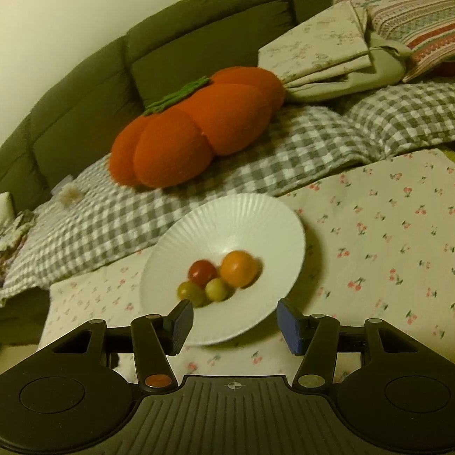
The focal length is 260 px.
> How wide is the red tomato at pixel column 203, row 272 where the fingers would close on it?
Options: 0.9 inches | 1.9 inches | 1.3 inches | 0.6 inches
1.3 inches
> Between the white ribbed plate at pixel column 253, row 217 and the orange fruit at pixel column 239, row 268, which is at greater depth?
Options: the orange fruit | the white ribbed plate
the white ribbed plate
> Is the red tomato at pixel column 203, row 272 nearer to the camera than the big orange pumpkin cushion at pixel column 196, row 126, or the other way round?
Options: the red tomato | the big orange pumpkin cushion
the red tomato
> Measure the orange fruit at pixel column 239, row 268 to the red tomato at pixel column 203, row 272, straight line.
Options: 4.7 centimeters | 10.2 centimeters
4.7 centimeters
